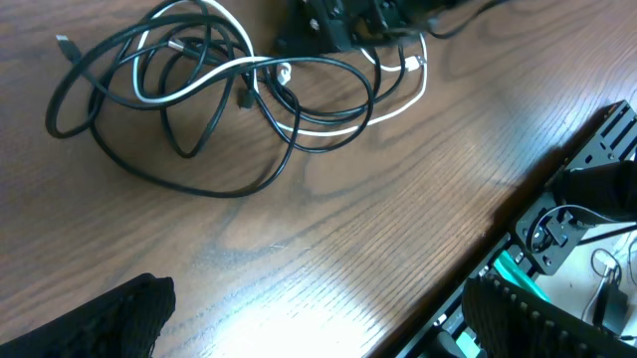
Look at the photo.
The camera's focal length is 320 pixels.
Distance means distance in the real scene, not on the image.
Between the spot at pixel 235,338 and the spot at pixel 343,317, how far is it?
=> ~97 mm
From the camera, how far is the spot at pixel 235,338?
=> 267 mm from the camera.
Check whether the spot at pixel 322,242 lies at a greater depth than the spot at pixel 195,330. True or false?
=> true
